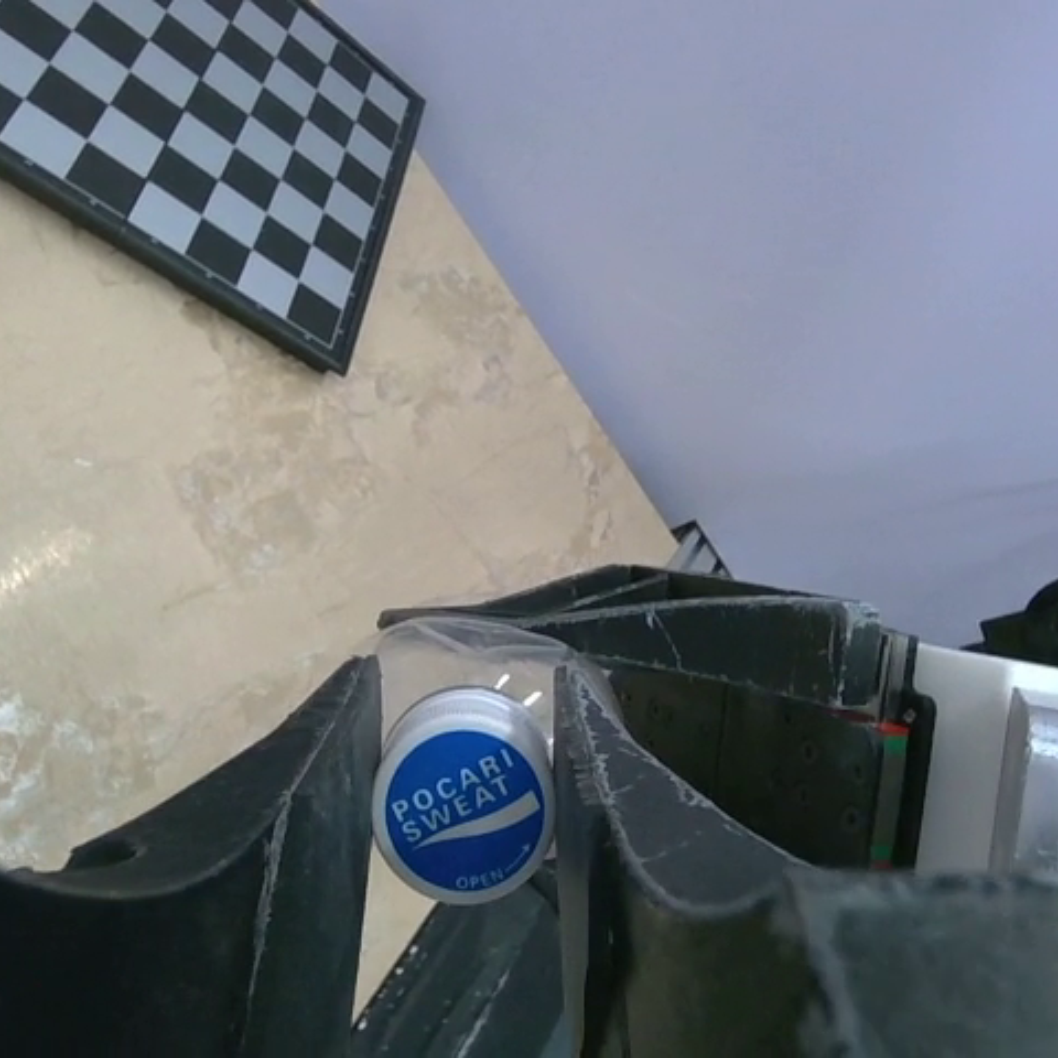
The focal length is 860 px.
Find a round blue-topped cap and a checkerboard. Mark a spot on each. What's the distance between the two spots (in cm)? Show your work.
Round blue-topped cap: at (463, 787), depth ≈ 12.6 cm
Checkerboard: at (223, 137), depth ≈ 56.8 cm
Gap across the image ≈ 35.5 cm
Depth gap = 56.8 - 12.6 = 44.2 cm
Straight-line distance = √(gap across the image² + depth gap²) = √(35.5² + 44.2²) = 56.7 cm
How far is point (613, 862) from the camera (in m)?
0.07
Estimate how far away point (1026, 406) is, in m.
0.63
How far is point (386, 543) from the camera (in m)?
0.58
